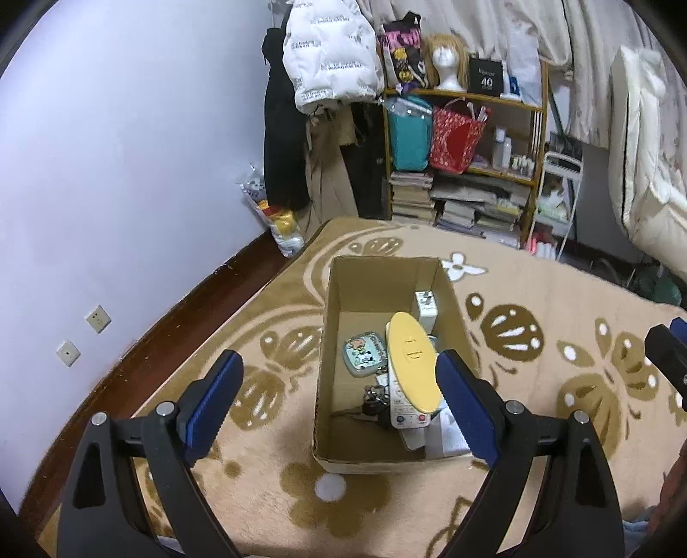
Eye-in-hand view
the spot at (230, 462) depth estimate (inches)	10
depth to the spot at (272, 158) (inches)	40
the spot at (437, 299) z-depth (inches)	13
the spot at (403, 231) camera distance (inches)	24
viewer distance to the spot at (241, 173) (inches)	45
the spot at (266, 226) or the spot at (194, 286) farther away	spot at (266, 226)
